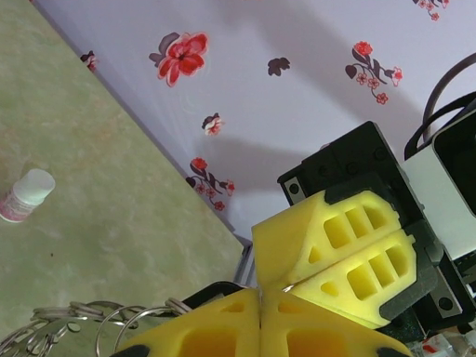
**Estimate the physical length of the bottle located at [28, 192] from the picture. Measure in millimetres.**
58mm

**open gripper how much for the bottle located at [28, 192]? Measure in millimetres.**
27mm

